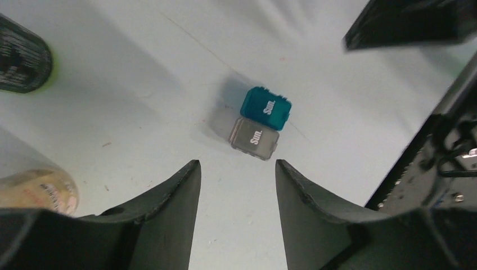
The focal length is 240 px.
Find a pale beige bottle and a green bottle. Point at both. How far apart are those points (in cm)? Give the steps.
Pale beige bottle: pixel (42, 188), depth: about 16.1 cm
Green bottle: pixel (25, 53), depth: about 15.3 cm
Offset across the image: about 8.8 cm
Depth offset = 16.1 - 15.3 = 0.8 cm
Straight-line distance = sqrt(offset across the image^2 + depth offset^2) = sqrt(8.8^2 + 0.8^2) = 8.8 cm
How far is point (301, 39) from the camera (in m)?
0.24
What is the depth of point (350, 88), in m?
0.25
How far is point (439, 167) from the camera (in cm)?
28.0
